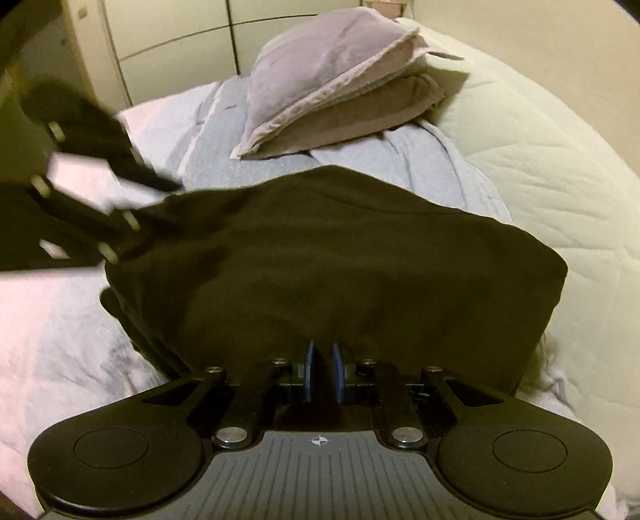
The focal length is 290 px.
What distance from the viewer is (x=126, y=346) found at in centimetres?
36.9

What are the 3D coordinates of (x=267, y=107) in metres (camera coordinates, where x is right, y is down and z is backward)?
(-0.093, -0.338, -0.525)

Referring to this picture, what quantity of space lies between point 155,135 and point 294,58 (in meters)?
0.545

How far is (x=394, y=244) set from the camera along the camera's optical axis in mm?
206

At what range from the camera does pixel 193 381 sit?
0.079 metres

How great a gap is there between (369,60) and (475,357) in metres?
0.516

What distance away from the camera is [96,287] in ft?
1.474

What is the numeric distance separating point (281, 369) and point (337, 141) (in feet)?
1.878

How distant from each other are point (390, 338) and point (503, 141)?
0.410 m

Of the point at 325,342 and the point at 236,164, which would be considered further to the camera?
the point at 236,164

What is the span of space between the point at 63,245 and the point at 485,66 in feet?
2.199

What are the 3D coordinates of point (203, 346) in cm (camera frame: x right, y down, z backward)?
(-6.1, 4.0, -15.3)

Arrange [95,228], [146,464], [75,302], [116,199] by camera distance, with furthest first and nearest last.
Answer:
1. [116,199]
2. [75,302]
3. [95,228]
4. [146,464]

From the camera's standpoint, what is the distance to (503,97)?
0.356 metres

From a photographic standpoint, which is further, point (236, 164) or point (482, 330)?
point (236, 164)

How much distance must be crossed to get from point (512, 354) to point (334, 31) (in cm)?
66.3

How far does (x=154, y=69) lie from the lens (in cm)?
125.9

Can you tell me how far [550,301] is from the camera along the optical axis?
0.560 feet

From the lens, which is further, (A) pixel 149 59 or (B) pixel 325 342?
(A) pixel 149 59

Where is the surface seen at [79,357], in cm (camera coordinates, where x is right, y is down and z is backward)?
(-39.3, 14.0, -36.5)

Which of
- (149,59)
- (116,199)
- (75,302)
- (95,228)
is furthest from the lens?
(149,59)

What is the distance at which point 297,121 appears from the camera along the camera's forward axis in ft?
1.804

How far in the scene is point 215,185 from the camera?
1.778ft
